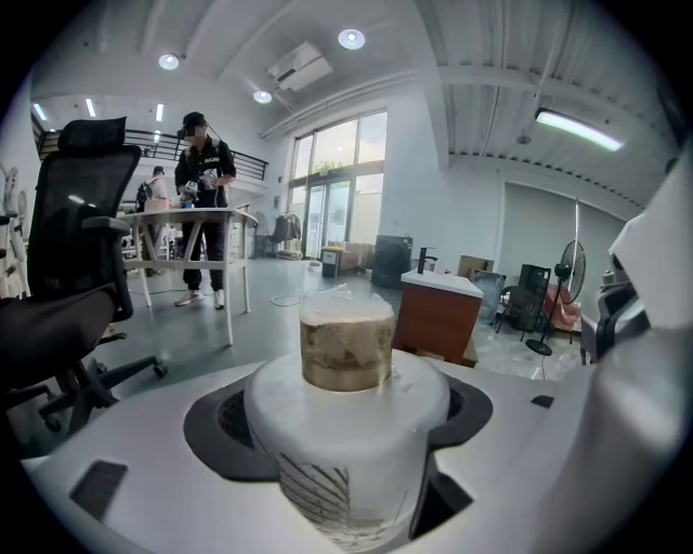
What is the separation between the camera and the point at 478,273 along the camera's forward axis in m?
2.104

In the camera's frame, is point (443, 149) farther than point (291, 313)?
Yes

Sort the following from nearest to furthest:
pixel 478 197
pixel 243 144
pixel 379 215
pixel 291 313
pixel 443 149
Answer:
1. pixel 291 313
2. pixel 443 149
3. pixel 478 197
4. pixel 379 215
5. pixel 243 144

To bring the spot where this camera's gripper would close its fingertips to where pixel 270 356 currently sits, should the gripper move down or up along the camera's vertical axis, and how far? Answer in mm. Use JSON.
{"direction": "down", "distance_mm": 368}

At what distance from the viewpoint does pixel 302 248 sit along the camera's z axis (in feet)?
15.870

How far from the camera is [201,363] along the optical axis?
0.602m

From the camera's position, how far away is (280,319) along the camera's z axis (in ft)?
3.997

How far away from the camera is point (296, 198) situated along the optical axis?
15.874 feet

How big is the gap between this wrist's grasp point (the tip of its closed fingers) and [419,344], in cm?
89.3

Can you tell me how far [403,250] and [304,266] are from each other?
238.4cm

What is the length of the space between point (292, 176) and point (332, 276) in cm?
416.7

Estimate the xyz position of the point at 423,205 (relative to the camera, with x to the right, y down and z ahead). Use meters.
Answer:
(1.503, -1.417, 2.812)

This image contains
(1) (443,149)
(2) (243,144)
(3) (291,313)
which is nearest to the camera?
(3) (291,313)

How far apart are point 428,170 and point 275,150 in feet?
17.476

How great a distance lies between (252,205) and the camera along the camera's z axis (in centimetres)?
568.9

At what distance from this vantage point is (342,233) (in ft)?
13.512

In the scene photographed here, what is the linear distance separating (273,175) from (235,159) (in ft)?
4.713

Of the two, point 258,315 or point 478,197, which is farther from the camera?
point 478,197

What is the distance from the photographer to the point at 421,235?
2925 millimetres

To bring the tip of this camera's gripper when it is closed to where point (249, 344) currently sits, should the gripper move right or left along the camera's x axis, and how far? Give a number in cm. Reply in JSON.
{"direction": "left", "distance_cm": 57.4}

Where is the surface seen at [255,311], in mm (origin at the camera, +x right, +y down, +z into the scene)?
(-778, 280, 1287)

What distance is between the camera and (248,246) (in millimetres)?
4939

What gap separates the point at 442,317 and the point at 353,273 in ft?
9.028

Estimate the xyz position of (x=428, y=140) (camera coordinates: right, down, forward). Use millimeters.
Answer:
(1656, -2785, 2484)

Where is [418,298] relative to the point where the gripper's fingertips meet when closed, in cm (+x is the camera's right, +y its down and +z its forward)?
(37.5, 5.0, 70.4)

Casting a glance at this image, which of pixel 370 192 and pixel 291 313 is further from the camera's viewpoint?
pixel 370 192

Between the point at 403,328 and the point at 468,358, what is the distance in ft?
3.130
